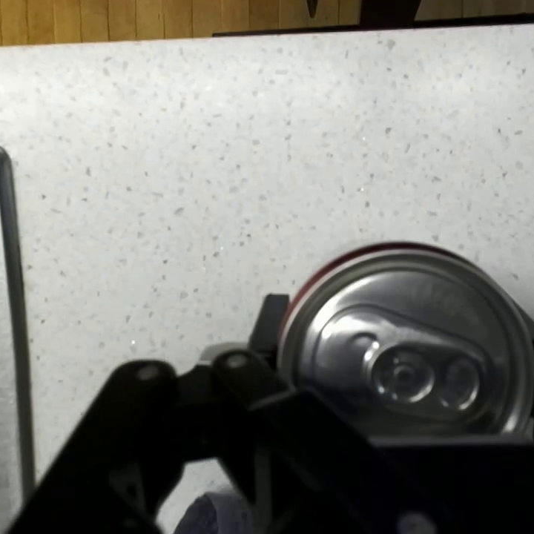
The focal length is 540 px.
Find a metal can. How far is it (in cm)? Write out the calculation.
Position in the image: (406, 343)
Endpoints: (280, 339), (531, 339)
Span in the image = 531 - 280 = 251 px
True span ≈ 5.7 cm
Distance from the camera = focal length * true span / span in the image = 540 * 5.7 / 251 = 12.3 cm
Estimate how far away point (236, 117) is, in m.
0.23
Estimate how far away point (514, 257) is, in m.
0.22
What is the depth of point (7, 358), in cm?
24.8
